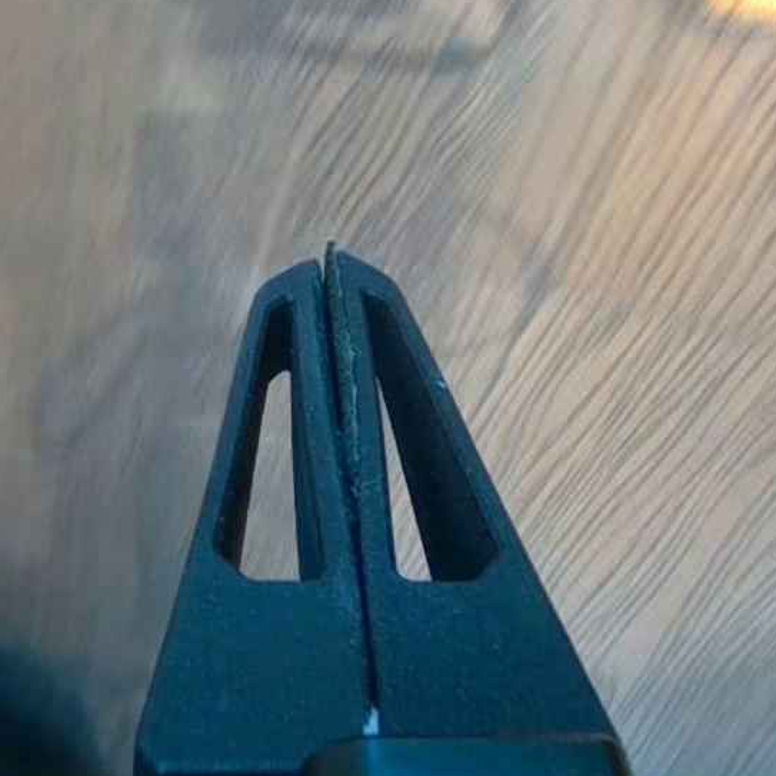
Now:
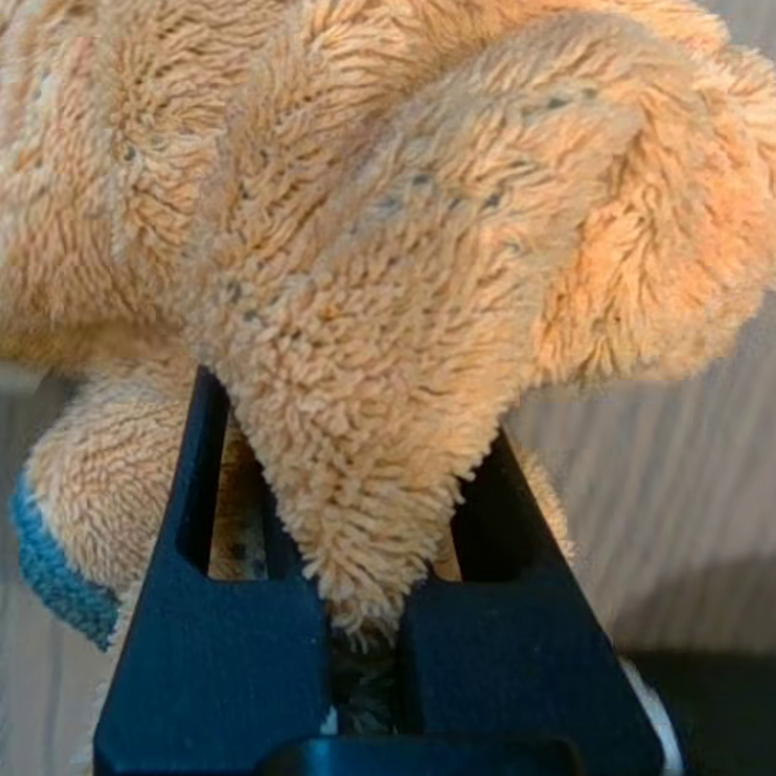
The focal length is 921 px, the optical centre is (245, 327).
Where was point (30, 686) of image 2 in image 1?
[602, 39]
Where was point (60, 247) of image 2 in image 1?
out of view
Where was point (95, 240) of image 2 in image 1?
out of view
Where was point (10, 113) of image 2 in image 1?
out of view
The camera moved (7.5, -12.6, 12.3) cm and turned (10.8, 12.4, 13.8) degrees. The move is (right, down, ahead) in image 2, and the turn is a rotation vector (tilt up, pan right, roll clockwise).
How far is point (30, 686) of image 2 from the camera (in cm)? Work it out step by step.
Match in image 1: (602, 39)
Lens distortion: small
Without the rotation = (602, 39) rotated by (-10.8, -12.4, -13.8) degrees = (328, 183)
Parallax in y = 183 − 686 = -503 px
Pixels from centre = 183 − 327 = -144 px
Depth = (focal length × move down − pixels from centre × move ahead) ÷ parallax = (921 × (-12.6) − (-144) × 12.3) ÷ (-503) = (-11604.6 − (-1771.2)) ÷ (-503) = -9833.4 ÷ (-503) = 19.5 cm
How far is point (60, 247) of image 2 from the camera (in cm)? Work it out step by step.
Match in image 1: out of view, so can't triangulate
Depth by eye ≈ 12.1 cm
